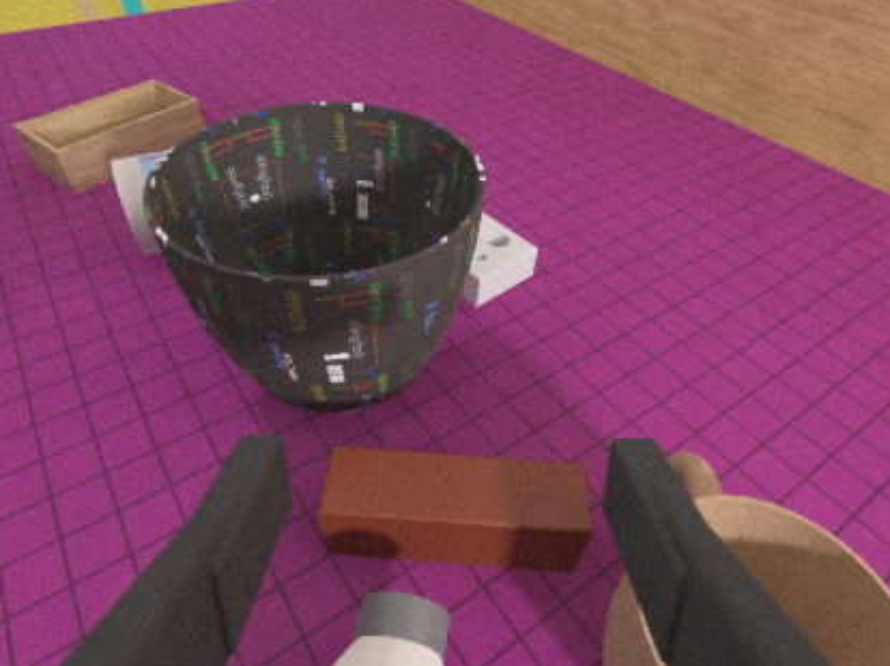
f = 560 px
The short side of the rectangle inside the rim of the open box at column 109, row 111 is 5.3 cm.
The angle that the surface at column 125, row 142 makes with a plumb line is 0°.
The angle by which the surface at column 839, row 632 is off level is 87°.
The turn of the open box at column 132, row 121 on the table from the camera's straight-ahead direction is 34°.
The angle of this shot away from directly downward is 45°.
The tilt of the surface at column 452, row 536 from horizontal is 90°.
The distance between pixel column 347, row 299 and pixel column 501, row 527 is 9.8 cm.
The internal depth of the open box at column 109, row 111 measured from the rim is 2.9 cm.
